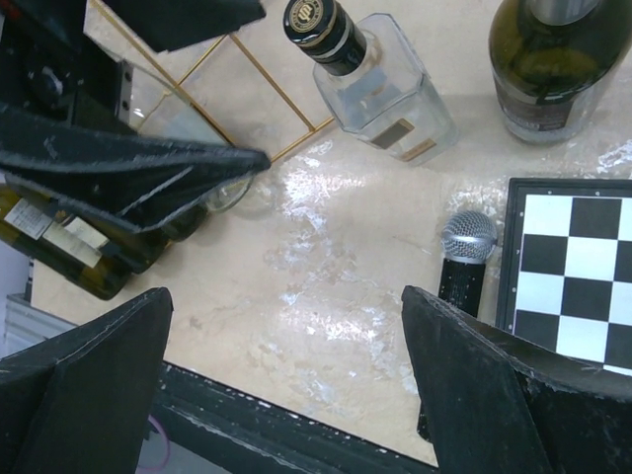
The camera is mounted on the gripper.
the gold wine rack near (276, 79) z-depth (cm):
54.4
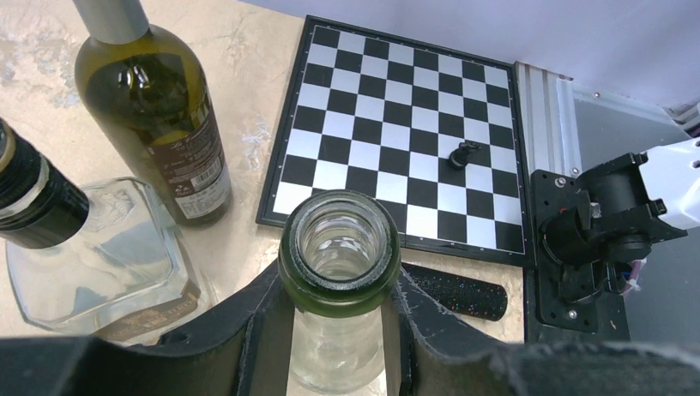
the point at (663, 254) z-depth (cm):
46.2
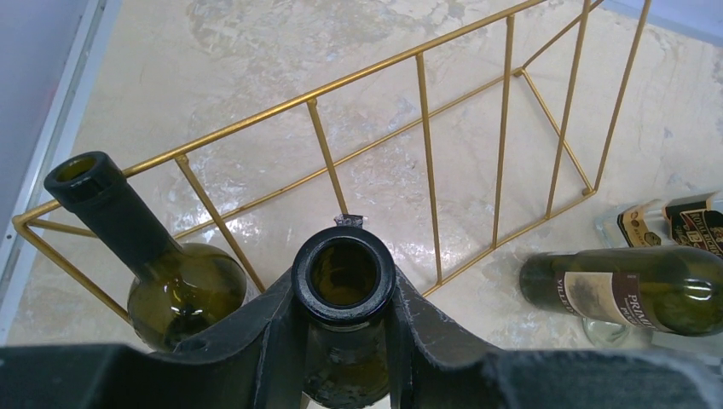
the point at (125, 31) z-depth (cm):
41.5
